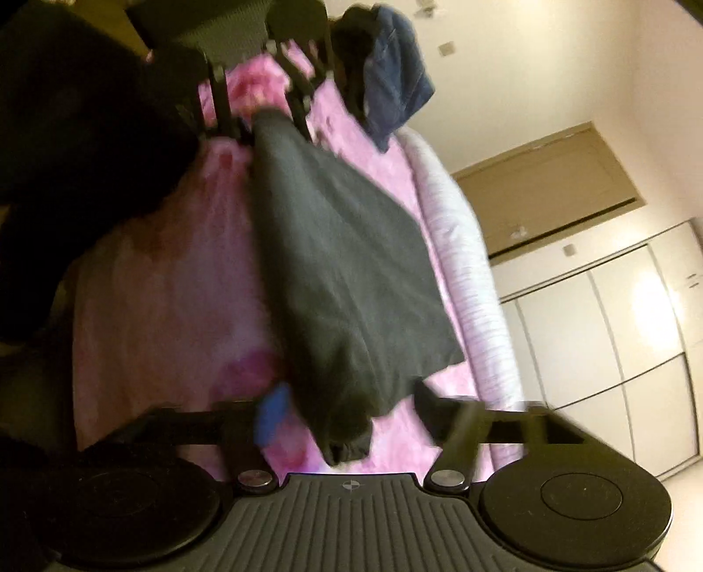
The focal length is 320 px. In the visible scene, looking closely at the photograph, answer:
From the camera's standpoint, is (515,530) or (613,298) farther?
(613,298)

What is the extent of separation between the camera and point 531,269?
2.292 metres

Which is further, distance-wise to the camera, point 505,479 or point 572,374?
point 572,374

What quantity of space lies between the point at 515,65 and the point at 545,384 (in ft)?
7.922

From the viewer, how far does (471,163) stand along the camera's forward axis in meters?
2.729

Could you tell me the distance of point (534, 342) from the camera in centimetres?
218.3

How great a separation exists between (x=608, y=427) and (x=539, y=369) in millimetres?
775

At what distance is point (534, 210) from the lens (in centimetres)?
236.6

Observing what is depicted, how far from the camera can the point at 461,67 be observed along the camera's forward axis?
1745 mm

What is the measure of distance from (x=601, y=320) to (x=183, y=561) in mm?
2733

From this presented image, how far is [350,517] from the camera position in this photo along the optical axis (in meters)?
0.046

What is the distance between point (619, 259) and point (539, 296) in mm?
810

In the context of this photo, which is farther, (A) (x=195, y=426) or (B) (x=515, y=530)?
(A) (x=195, y=426)

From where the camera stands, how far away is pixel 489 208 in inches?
101.12

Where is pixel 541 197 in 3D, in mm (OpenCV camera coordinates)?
(1690, -944, 2354)

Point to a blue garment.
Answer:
(395, 88)

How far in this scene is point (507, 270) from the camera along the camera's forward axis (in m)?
2.391

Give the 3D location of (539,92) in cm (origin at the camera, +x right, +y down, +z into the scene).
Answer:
(158.4, -175.0, 189.4)
